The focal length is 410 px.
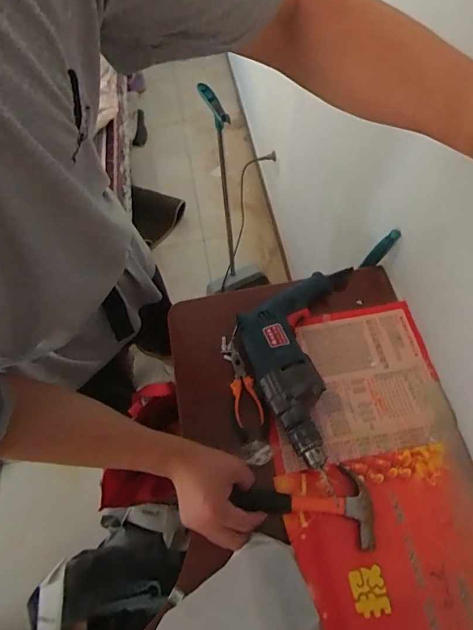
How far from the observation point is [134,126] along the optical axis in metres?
2.12

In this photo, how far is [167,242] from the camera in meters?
1.81

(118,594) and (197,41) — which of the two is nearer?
(197,41)

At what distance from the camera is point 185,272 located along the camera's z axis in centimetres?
172.8

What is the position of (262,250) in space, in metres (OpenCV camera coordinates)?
(0.108, -0.273, 1.752)

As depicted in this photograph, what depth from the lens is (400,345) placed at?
2.224 ft

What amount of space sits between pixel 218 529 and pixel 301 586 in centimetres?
12.8

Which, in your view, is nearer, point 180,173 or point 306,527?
point 306,527

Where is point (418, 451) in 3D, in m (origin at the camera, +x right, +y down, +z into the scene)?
(0.263, 0.198, 0.598)

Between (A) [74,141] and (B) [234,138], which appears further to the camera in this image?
(B) [234,138]

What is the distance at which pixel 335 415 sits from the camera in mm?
628

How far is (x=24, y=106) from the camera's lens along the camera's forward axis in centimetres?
26.5

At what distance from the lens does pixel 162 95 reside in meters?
2.26

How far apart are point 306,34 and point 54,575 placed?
3.607 feet

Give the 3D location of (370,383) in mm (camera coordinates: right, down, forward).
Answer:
(211, 109, 653)

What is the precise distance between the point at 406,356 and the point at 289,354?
203 mm

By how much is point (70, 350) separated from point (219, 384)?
0.24 meters

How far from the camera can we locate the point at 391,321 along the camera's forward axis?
69.7 centimetres

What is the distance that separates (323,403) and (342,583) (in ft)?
0.76

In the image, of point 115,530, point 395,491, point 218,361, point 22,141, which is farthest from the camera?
point 115,530

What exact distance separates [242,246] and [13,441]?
1418 millimetres

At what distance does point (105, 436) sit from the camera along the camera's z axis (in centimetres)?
51.7

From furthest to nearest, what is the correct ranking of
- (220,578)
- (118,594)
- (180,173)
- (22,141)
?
(180,173)
(118,594)
(220,578)
(22,141)
